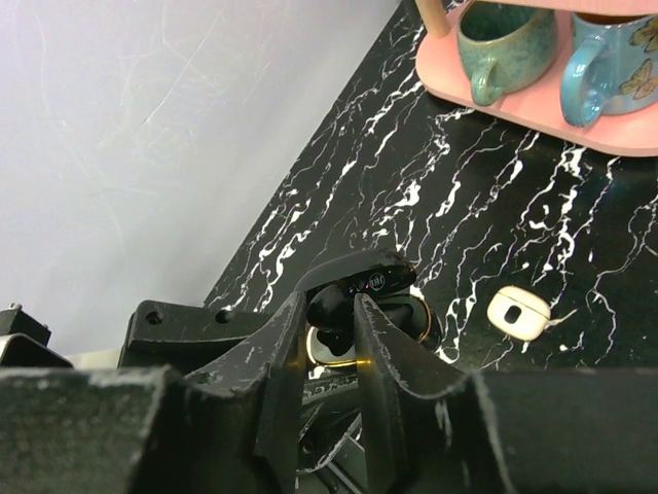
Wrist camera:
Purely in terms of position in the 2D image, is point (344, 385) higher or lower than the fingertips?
lower
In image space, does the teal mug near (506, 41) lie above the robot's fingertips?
yes
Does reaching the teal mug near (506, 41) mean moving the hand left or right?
right
